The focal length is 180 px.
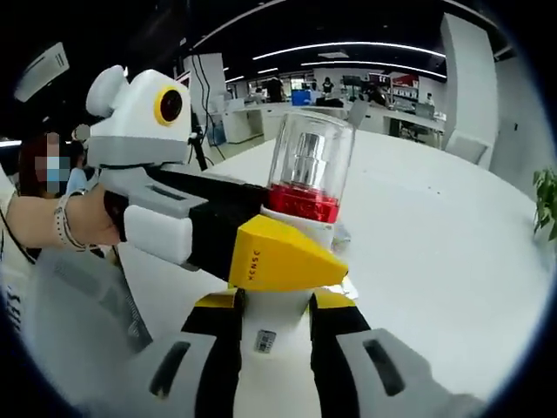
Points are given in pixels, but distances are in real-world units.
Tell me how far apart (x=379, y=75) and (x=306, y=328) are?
541.5 centimetres

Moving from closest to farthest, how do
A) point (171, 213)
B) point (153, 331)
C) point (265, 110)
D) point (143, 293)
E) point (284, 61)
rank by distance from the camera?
1. point (171, 213)
2. point (153, 331)
3. point (143, 293)
4. point (265, 110)
5. point (284, 61)

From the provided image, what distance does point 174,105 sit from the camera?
0.097 metres

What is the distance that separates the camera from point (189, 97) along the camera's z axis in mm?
111

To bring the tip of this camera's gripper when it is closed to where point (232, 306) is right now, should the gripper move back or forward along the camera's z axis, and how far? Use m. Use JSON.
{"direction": "back", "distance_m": 0.046}

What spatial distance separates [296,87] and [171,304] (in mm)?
6224

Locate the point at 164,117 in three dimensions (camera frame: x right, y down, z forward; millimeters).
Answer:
(-72, -60, 94)

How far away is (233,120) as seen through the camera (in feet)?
10.849

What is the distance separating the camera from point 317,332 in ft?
0.221

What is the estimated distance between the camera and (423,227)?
0.269 meters

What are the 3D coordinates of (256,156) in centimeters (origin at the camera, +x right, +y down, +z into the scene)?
(-7.2, -19.5, 65.7)

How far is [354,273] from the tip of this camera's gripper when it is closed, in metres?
0.144

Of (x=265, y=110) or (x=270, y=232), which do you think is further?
(x=265, y=110)

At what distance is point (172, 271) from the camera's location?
0.261 meters

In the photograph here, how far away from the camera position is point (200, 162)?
0.784 metres

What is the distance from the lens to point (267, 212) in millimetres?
85

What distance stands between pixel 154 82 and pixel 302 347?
26.4cm

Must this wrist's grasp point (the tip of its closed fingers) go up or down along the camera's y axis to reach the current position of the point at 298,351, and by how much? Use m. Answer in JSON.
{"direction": "down", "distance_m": 0.098}

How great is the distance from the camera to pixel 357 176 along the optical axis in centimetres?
45.4

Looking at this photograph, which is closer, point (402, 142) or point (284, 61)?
point (402, 142)

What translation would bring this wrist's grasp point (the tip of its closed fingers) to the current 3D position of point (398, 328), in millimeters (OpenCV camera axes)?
(134, 87, 19)

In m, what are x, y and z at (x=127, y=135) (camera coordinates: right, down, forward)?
(-0.082, -0.041, 0.071)

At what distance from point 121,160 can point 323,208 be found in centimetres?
11.2

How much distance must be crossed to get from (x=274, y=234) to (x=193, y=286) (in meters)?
0.237

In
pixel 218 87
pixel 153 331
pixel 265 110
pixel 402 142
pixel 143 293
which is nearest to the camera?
pixel 153 331

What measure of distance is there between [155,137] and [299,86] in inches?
244.65
